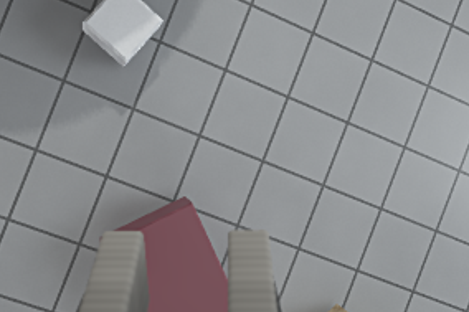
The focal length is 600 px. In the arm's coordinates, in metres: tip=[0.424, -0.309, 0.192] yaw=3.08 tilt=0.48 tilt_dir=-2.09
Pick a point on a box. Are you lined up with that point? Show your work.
Box: at (185, 302)
Where the gripper would land: (142, 196)
Error right in the picture ≈ 0.015 m
Error up in the picture ≈ -0.042 m
Picture right, in the arm's axes = (cos(yaw), sin(yaw)) = (cos(3.08), sin(3.08)) = (-0.998, 0.062)
Picture up, in the arm's axes = (-sin(yaw), cos(yaw)) = (-0.062, -0.998)
Move = error right × picture right + error up × picture up = 0.015 × (-0.998, 0.062) + (-0.042) × (-0.062, -0.998) = (-0.012, 0.043) m
Target = tip + move = (0.424, -0.309) + (-0.012, 0.043) = (0.412, -0.266) m
Distance to move = √((-0.012)² + 0.043²) = 0.045 m
Lined up (within 0.02 m)? 0.045 ≥ 0.02, so no
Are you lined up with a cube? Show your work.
Cube: at (121, 23)
Where the gripper would land: (142, 196)
Error right in the picture ≈ -0.008 m
Error up in the picture ≈ 0.072 m
Picture right, in the arm's axes = (cos(yaw), sin(yaw)) = (cos(3.08), sin(3.08)) = (-0.998, 0.062)
Picture up, in the arm's axes = (-sin(yaw), cos(yaw)) = (-0.062, -0.998)
Move = error right × picture right + error up × picture up = -0.008 × (-0.998, 0.062) + 0.072 × (-0.062, -0.998) = (0.004, -0.072) m
Target = tip + move = (0.424, -0.309) + (0.004, -0.072) = (0.428, -0.381) m
Distance to move = √(0.004² + (-0.072)²) = 0.072 m
Lined up (within 0.02 m)? 0.072 ≥ 0.02, so no
